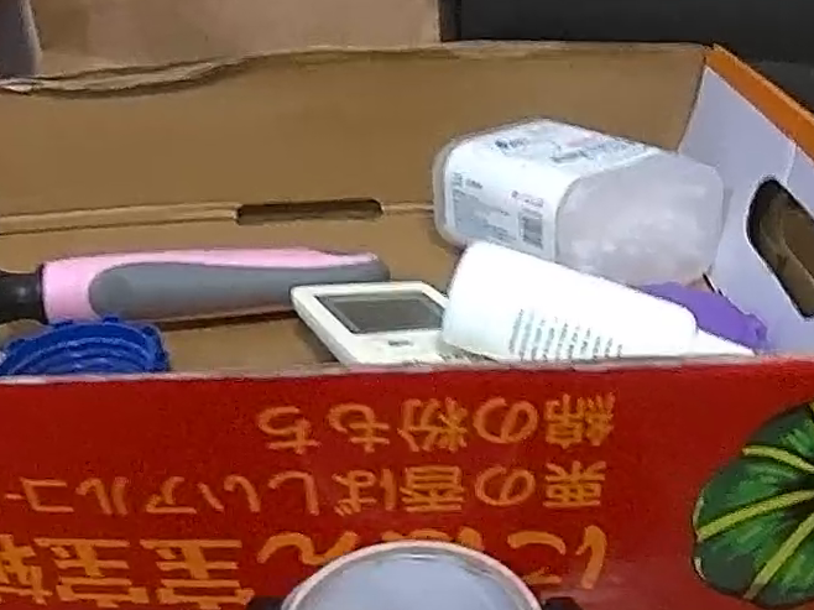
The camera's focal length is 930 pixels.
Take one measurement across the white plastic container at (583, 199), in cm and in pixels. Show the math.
True size: about 10.1 cm
Opposite edges: (434, 166), (720, 233)
Apparent size = sqrt((720 - 434)^2 + (233 - 166)^2) = 294 px
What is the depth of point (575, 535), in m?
0.17
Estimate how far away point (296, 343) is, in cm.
28.6
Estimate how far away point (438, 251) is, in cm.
33.7
